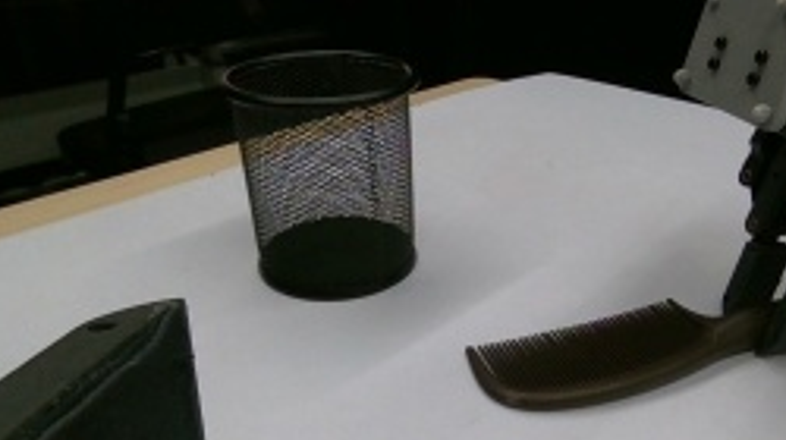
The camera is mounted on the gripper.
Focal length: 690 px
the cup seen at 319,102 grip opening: 2.9 inches
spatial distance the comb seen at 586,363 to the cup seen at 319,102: 6.1 inches
